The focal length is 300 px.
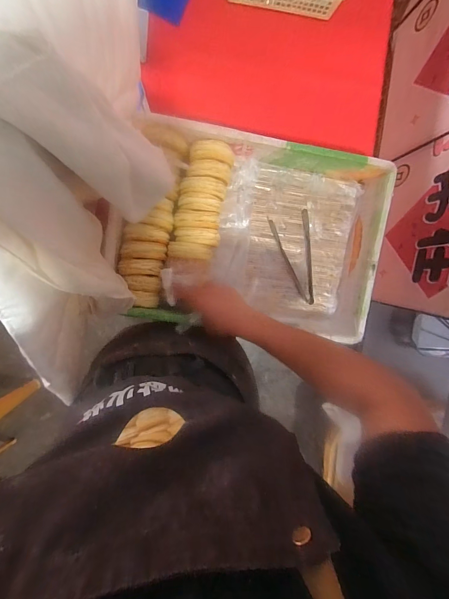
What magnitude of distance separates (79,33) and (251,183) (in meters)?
0.467

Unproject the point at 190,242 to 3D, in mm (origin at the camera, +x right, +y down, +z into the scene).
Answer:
(-75, -124, 656)

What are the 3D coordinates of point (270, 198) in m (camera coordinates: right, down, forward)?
(0.115, -0.252, 0.746)

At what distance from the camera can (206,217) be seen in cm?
64.6

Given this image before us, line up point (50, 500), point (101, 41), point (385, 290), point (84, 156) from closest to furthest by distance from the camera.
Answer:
point (50, 500) → point (84, 156) → point (101, 41) → point (385, 290)

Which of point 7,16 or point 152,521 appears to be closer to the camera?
point 152,521

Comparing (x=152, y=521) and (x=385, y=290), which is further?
(x=385, y=290)

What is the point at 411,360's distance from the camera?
137.9cm

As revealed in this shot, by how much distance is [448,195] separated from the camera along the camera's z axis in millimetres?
802

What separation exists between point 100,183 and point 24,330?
20.1cm

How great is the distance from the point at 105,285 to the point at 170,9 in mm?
688

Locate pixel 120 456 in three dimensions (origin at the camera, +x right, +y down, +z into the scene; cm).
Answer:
(-9.4, 14.1, 27.0)

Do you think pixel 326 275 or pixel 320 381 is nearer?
pixel 320 381

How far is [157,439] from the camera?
288 millimetres

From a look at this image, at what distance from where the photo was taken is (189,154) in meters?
0.648

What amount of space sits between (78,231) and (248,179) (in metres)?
0.470

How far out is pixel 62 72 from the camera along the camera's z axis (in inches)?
10.03

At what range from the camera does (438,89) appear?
0.877 metres

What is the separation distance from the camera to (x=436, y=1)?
35.96 inches

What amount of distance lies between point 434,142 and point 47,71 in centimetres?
101.9

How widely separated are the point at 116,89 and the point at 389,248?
2.967ft

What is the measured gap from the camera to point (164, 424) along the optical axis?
1.101 feet

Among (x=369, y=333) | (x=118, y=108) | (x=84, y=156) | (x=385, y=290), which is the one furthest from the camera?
(x=369, y=333)
